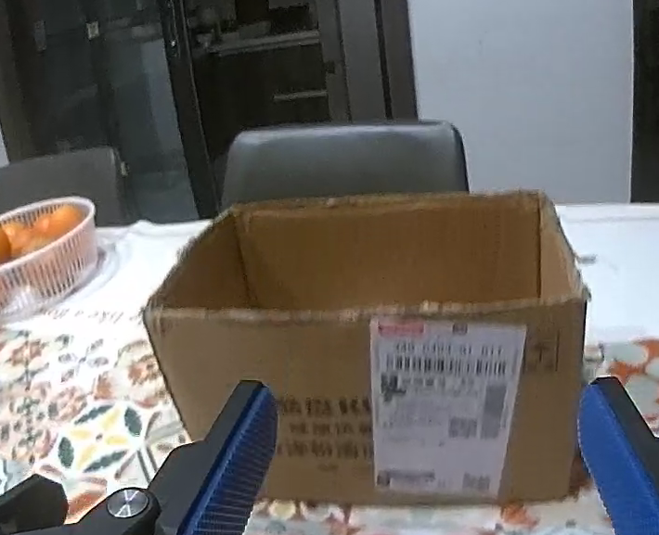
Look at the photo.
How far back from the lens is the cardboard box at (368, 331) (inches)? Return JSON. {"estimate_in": 10.6}
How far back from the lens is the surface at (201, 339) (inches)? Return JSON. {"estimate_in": 11.6}
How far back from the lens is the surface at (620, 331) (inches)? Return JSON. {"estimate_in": 17.6}
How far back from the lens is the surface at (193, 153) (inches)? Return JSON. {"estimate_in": 71.7}
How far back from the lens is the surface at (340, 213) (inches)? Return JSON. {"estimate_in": 15.8}
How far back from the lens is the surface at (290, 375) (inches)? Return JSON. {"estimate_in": 11.5}
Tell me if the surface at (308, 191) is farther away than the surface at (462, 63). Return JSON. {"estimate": false}
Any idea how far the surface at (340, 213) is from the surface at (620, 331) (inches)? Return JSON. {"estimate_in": 10.4}
